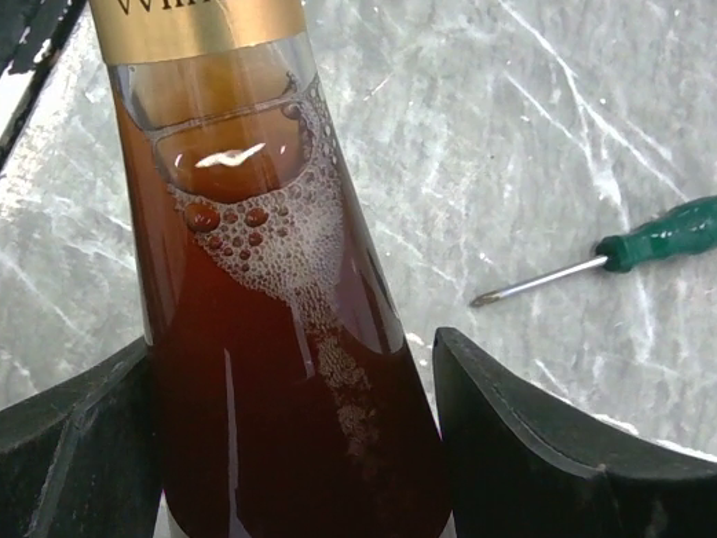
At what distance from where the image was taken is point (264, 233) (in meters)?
0.09

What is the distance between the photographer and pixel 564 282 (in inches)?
11.90

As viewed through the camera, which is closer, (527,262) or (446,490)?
(446,490)

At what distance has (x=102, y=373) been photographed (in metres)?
0.11

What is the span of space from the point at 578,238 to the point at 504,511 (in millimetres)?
244

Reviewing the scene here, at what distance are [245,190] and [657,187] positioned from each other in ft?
0.98

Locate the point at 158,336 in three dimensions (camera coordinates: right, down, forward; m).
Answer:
(-0.035, 0.012, 0.102)

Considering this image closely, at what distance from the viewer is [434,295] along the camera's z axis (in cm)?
27.9

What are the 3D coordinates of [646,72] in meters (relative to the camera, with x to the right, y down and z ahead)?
(0.157, -0.108, 0.332)

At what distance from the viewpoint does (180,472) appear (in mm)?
112

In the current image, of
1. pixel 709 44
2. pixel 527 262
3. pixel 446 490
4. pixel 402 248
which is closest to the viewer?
pixel 446 490

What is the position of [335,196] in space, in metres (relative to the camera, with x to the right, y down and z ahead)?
(-0.004, -0.012, 0.097)

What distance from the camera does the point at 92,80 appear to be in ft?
0.79

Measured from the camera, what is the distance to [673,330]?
1.054 ft

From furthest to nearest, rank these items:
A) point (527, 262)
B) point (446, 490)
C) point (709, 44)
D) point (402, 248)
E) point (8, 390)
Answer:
1. point (709, 44)
2. point (527, 262)
3. point (402, 248)
4. point (8, 390)
5. point (446, 490)

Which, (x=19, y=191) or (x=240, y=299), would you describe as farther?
(x=19, y=191)

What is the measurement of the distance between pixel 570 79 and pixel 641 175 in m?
0.06

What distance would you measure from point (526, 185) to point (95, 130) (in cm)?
20.1

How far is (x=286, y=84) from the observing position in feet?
0.28

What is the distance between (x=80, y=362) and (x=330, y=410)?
0.17 m

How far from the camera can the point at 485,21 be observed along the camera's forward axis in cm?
30.2

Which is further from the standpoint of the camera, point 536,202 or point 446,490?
point 536,202
